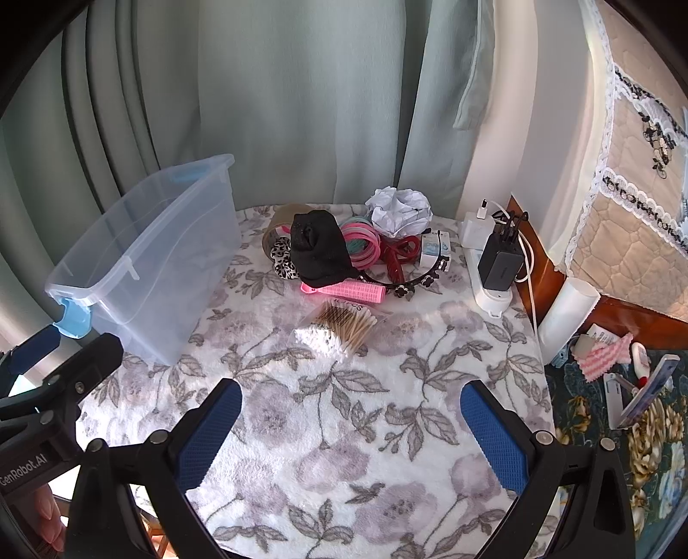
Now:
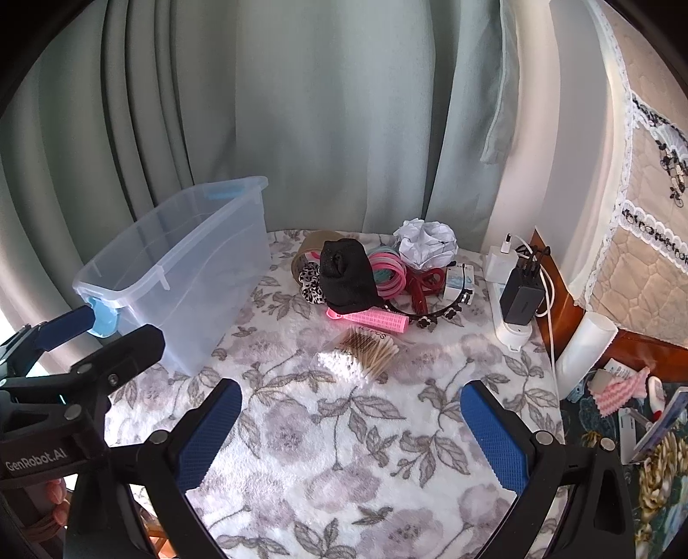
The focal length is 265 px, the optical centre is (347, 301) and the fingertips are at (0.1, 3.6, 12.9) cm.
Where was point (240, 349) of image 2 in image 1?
[216, 333]
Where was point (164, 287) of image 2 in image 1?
[133, 277]
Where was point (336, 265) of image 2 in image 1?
[307, 238]
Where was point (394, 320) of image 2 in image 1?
[371, 291]
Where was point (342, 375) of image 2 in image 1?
[320, 350]
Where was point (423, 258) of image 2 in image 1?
[397, 226]
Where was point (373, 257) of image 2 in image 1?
[345, 227]
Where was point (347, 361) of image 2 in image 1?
[325, 336]
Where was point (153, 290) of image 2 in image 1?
[122, 281]
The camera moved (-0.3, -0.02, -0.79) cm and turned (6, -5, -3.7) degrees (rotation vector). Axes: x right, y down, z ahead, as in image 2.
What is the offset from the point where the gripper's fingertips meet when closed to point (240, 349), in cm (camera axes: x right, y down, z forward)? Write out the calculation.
Same point in image 1: (216, 333)
Lens distortion: small
With the camera's turn undone = (216, 333) rotated by (-6, 5, 3.7) degrees = (239, 352)
Shift in y = 352 - 349 = 3 px, too small to triangulate
Depth by eye ~ 32.4 cm
Right of the camera ~ -14.0 cm
Down from the camera ~ 6.3 cm
From the fingertips = (right, down, depth) - fingertips = (-14.0, 6.3, 32.4) - (0.1, 3.6, 12.9) = (-14.1, 2.7, 19.5) cm
Between the fingers? no
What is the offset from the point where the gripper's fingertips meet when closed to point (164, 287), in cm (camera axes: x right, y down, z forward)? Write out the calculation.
Same point in image 1: (133, 277)
Lens distortion: too large to triangulate
Depth by eye ~ 21.6 cm
Right of the camera ~ -18.1 cm
Down from the camera ~ -1.5 cm
From the fingertips = (right, down, depth) - fingertips = (-18.1, -1.5, 21.6) - (0.1, 3.6, 12.9) = (-18.2, -5.1, 8.7) cm
Between the fingers? no
